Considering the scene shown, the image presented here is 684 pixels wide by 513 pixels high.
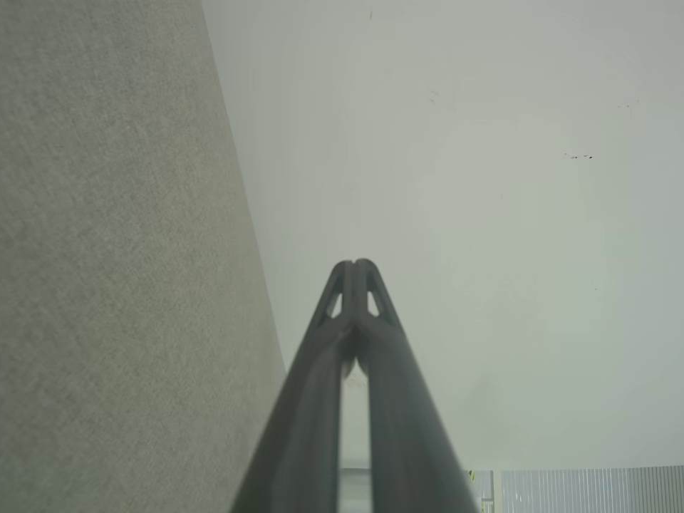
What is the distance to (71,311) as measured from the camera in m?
0.17

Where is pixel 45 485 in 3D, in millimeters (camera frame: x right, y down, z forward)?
(-126, 98, 152)

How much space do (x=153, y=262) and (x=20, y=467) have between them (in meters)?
0.11

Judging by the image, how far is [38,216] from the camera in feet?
0.48

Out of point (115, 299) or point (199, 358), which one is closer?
point (115, 299)

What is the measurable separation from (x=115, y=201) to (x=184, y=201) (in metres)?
0.07

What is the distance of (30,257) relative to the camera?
0.476 feet

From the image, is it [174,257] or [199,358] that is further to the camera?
[199,358]

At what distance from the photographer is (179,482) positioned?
251 millimetres

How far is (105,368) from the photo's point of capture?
0.18 m

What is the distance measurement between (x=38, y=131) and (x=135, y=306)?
100 millimetres

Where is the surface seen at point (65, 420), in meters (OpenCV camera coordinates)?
(-0.123, 0.073, 0.162)

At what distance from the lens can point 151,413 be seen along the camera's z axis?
0.720 feet

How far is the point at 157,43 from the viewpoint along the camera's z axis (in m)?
0.22

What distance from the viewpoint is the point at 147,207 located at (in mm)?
212

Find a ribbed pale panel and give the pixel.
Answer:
(629, 491)

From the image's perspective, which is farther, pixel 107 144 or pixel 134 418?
pixel 134 418

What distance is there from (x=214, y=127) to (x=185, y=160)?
60 millimetres
